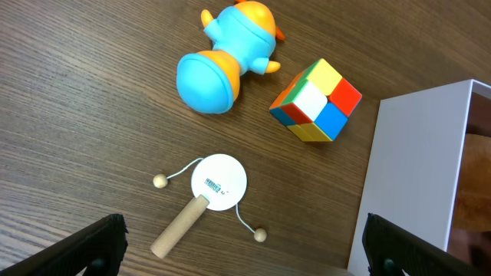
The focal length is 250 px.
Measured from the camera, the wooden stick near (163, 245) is 19.8 centimeters away.
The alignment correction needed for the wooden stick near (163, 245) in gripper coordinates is 6.6 centimeters to the left and 9.2 centimeters down.
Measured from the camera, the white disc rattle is 22.1 centimeters away.
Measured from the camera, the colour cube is 20.2 centimeters away.
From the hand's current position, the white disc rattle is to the left.
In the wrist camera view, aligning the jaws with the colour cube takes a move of 5.5 centimeters to the right and 0.6 centimeters up.
